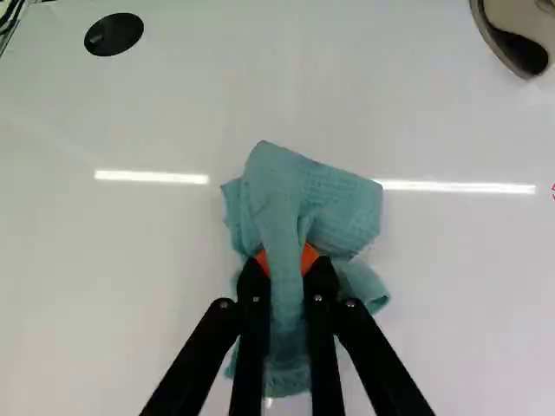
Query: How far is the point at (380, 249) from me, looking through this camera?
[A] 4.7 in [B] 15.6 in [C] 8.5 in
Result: [C]
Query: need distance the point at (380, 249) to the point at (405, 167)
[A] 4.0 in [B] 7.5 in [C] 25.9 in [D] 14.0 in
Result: [A]
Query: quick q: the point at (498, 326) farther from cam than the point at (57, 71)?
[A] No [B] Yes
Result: [A]
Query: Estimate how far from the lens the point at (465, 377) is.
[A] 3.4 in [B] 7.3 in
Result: [B]
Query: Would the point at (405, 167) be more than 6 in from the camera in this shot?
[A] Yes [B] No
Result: [A]
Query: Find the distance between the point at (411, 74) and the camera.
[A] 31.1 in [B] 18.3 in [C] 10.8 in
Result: [C]
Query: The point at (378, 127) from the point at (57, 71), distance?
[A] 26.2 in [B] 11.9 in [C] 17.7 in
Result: [C]
